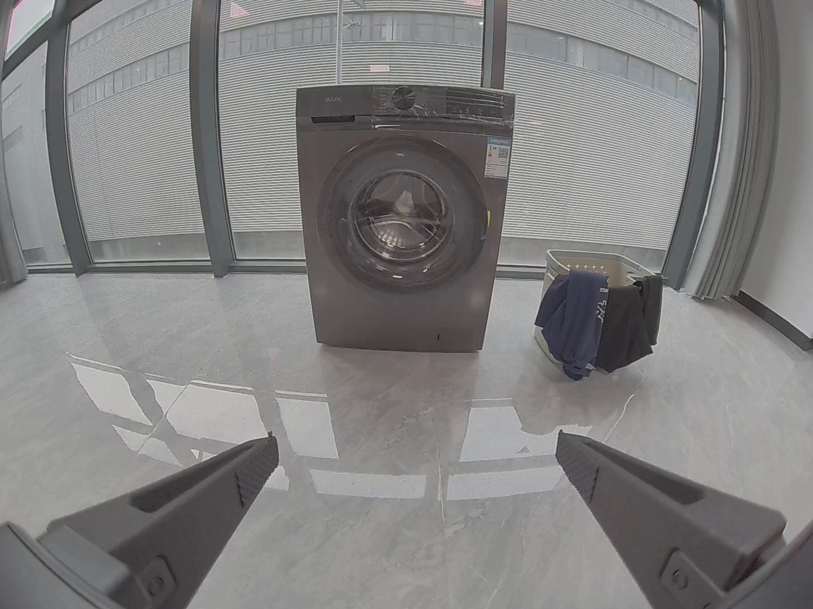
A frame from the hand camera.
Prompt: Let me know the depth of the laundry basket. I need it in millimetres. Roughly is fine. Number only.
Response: 1028

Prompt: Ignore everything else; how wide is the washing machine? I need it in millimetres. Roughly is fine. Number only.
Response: 580

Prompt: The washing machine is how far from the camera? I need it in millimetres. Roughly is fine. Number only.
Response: 765

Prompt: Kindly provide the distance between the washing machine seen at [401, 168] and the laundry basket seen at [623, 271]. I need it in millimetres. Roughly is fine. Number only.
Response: 939

